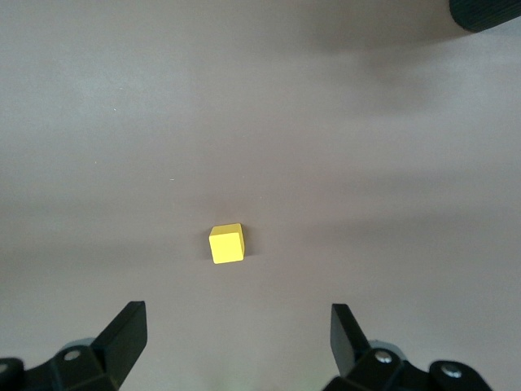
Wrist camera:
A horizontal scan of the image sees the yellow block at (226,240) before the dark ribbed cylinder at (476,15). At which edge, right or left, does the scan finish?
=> right
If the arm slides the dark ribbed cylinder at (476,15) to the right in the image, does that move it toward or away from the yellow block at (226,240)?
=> away from
